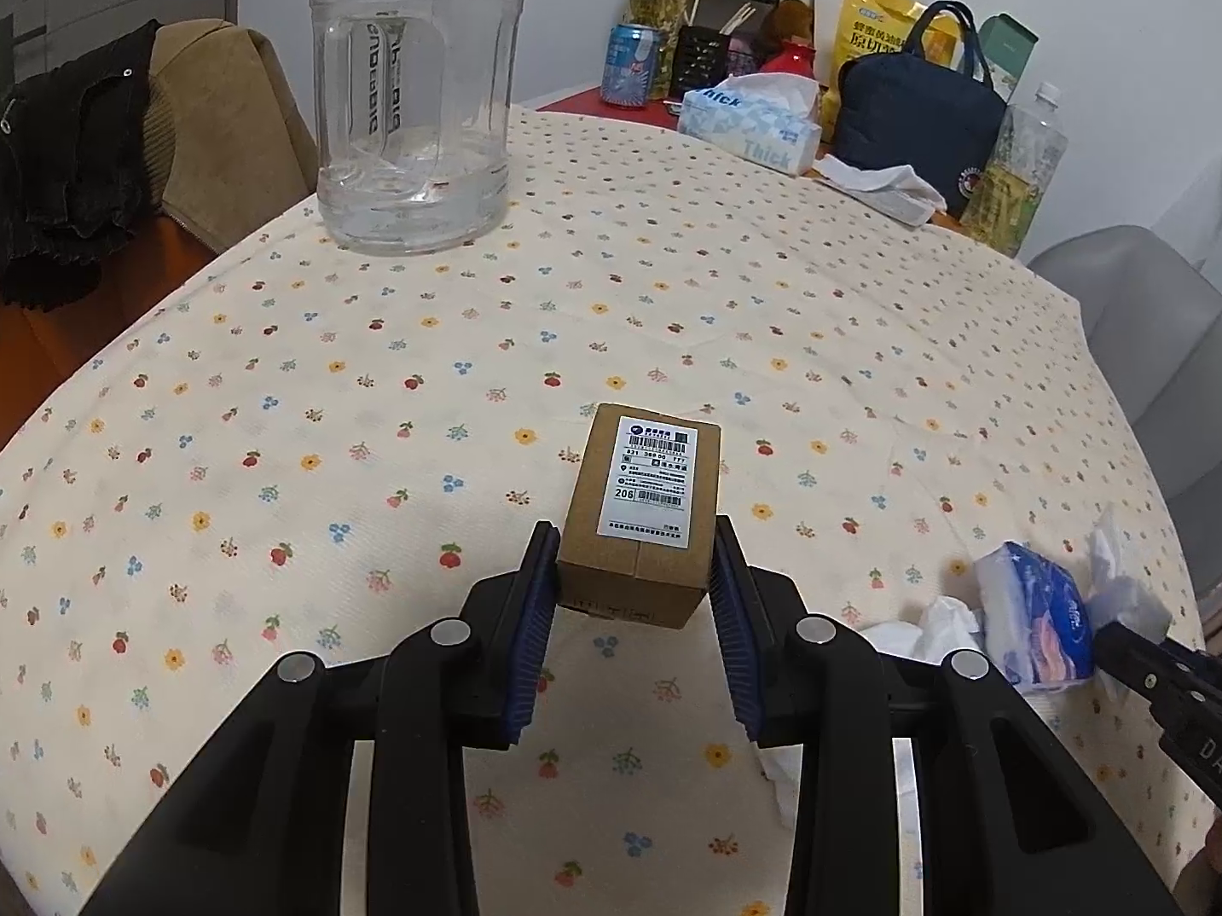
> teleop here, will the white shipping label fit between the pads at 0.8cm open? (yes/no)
No
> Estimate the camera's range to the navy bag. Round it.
50cm
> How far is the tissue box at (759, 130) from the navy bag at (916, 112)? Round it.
24cm
